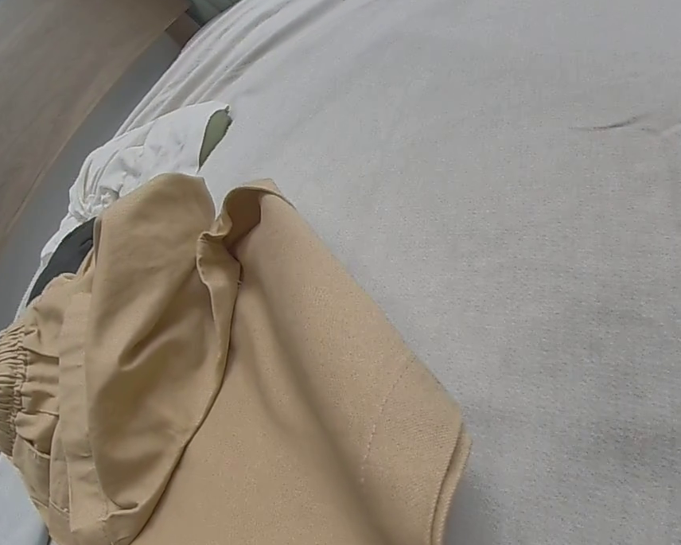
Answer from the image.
(1) How far back from the lens is the spot at column 548, row 137?
Solution: about 18.8 centimetres
(2) How far back from the lens is the spot at column 553, row 332?
Solution: about 13.4 centimetres
(3) How far back from the lens is the spot at column 90, row 400?
Solution: about 18.4 centimetres
(4) How far back from the lens is the spot at column 483, row 299?
Solution: about 16.0 centimetres
(5) How far back from the lens is the spot at column 317, row 359?
Solution: about 13.5 centimetres
